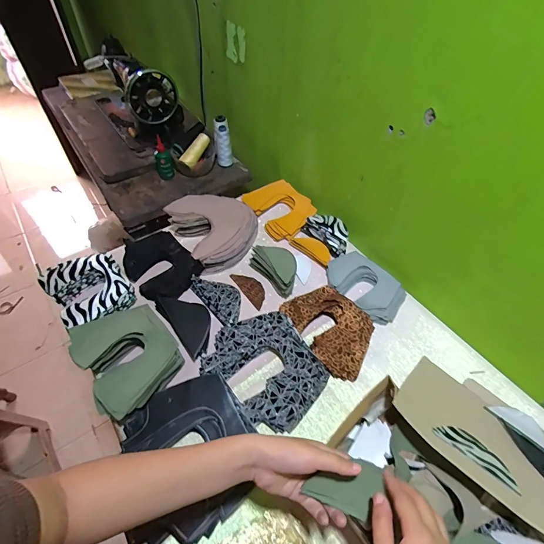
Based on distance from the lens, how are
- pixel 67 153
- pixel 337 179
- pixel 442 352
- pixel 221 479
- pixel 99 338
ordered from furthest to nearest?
pixel 67 153 > pixel 337 179 > pixel 442 352 > pixel 99 338 > pixel 221 479

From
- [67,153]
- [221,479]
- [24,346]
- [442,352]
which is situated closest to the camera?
[221,479]

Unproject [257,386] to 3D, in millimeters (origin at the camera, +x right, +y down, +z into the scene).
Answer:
(-26, 204, 597)

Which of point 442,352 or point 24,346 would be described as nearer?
point 442,352

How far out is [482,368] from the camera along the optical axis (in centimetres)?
61.6

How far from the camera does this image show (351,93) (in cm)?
60.5

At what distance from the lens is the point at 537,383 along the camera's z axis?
0.56 m

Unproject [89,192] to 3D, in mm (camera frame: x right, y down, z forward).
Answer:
(-1084, -468, 1977)

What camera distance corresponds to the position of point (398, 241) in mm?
662

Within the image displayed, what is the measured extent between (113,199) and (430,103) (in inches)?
30.13

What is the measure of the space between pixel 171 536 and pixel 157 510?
18.0 centimetres

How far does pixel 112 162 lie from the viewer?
0.96 meters

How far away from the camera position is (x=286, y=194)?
2.823 feet

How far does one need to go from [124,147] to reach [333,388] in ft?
2.86

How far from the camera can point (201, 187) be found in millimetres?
919

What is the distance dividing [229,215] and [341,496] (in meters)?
0.58

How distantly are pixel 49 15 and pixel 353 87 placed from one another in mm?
1803

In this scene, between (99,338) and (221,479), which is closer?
(221,479)

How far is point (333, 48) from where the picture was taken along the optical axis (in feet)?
1.97

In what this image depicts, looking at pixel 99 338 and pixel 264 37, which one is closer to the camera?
pixel 99 338

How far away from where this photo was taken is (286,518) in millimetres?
463

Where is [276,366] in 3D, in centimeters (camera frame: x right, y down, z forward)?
(0.8, 17.3, 61.4)

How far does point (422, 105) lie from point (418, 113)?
0.042 ft
